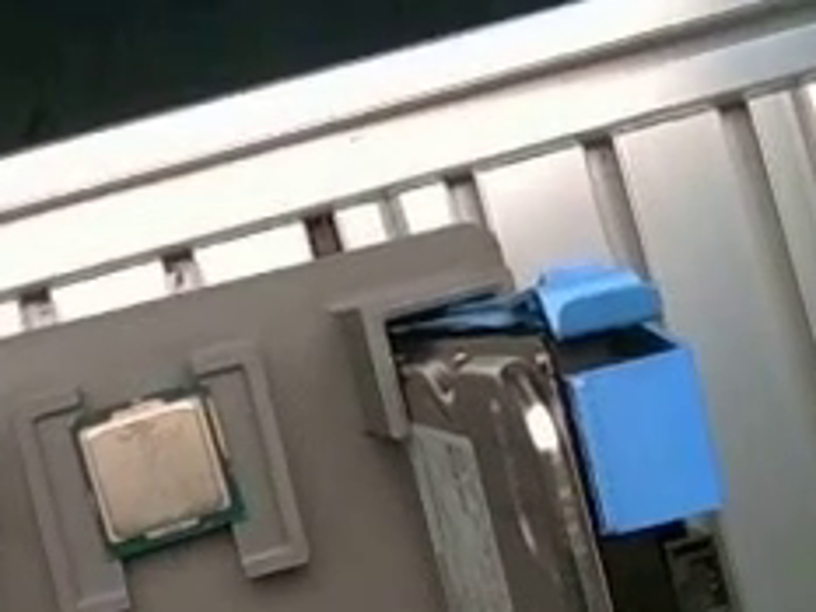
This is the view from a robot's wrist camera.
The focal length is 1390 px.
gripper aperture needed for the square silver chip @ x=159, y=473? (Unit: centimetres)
roughly 3.5 centimeters

